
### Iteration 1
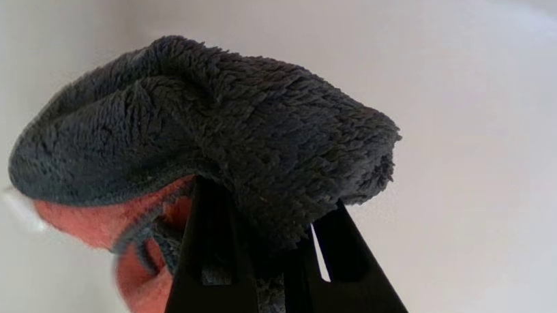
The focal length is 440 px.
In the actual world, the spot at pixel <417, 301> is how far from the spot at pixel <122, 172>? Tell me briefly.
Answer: That's roughly 0.261 metres.

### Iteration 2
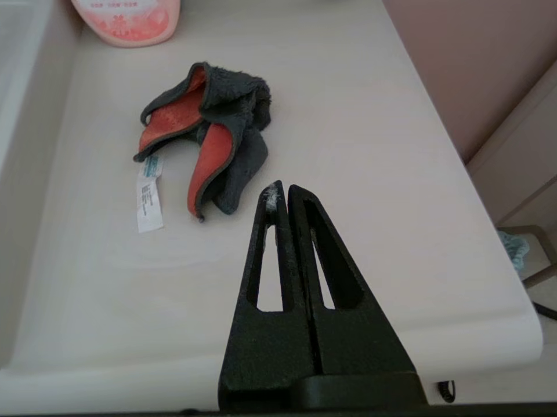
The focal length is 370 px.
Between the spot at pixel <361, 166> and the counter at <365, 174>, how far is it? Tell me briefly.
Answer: Looks like 0.010 metres.
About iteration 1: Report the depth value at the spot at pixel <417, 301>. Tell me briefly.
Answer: Looks like 0.329 metres.
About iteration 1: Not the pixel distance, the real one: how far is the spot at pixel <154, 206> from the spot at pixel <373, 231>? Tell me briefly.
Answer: Close to 0.200 metres.
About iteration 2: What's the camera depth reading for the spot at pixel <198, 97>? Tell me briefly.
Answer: About 0.330 metres from the camera.
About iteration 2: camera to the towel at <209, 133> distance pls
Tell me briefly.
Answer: About 0.306 metres.
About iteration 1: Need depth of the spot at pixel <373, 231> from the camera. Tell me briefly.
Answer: That's 0.315 metres.
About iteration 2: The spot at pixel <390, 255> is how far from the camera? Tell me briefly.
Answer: It's roughly 0.298 metres from the lens.
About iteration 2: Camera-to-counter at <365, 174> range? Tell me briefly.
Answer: Close to 0.339 metres.
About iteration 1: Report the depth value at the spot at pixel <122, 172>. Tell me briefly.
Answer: 0.142 metres from the camera.
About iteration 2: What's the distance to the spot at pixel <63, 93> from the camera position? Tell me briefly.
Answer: I'd estimate 0.374 metres.
